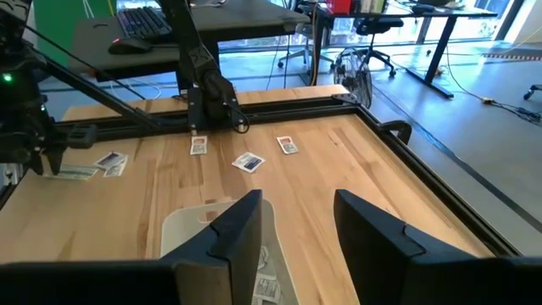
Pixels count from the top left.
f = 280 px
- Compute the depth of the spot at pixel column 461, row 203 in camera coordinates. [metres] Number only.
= 0.464
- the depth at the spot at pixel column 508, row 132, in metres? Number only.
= 2.326
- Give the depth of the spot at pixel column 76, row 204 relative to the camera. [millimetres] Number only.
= 448
